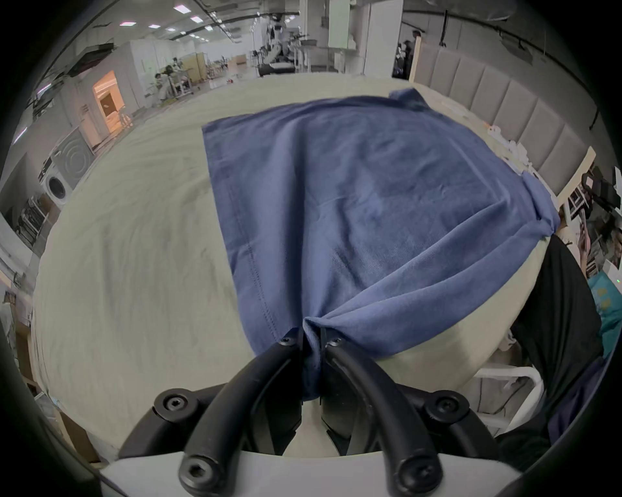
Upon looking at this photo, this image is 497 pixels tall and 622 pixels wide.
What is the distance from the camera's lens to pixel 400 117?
11.05 inches

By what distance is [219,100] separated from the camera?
0.377 meters

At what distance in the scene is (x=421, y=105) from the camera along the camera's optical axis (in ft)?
1.111

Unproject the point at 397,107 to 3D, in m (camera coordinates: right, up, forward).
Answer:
(0.198, 0.327, 0.312)

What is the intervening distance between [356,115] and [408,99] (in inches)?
9.22

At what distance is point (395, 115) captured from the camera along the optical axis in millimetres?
281

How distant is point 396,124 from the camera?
26.1 cm

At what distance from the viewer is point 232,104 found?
33.4 cm

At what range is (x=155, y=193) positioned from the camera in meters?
0.170

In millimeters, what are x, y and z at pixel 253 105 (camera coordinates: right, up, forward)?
(-125, 311, 308)

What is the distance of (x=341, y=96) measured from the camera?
347 millimetres

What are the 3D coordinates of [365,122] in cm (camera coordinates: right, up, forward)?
(9.0, 21.1, 25.3)

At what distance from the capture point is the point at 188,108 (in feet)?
1.251
